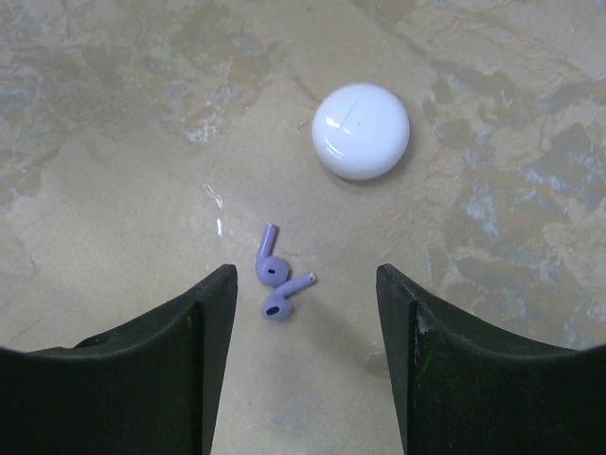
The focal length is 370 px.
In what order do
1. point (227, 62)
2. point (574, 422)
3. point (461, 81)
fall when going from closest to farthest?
1. point (574, 422)
2. point (461, 81)
3. point (227, 62)

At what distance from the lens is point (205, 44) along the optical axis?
22.5 centimetres

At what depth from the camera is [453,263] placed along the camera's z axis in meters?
0.186

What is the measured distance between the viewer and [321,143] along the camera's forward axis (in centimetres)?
18.6

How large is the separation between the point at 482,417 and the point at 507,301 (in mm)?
135

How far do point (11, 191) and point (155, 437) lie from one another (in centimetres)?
23.0

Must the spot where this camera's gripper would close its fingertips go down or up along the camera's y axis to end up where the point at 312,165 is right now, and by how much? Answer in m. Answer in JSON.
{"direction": "up", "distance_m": 0.052}

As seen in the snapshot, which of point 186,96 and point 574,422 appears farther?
point 186,96

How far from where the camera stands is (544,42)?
7.70 inches

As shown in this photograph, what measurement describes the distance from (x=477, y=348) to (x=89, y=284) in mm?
215

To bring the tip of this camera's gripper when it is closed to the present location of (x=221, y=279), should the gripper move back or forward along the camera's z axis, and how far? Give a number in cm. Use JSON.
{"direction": "back", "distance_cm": 2.5}

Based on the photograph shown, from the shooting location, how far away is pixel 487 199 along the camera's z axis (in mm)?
188

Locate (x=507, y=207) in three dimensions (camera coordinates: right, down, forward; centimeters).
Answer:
(10.0, -1.3, 18.6)

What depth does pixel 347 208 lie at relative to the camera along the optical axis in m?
0.198

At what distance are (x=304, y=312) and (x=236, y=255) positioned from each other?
48mm

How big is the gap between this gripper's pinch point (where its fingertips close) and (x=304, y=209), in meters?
0.059

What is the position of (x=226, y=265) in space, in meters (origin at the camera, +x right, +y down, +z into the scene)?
(-0.032, 0.013, 0.143)

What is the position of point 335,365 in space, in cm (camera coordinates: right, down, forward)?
(1.3, 6.7, 18.7)

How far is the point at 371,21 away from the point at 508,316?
0.576ft

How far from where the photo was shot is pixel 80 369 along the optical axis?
47 millimetres

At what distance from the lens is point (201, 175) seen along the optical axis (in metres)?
0.213

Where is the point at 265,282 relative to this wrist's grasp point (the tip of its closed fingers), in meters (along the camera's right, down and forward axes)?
(-0.021, 0.009, 0.040)

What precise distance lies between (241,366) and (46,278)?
0.426 feet

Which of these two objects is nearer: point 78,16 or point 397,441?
point 397,441

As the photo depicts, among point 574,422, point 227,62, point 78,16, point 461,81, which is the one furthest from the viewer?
point 78,16

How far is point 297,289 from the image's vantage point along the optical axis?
19.1 cm

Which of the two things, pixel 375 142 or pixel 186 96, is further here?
pixel 186 96
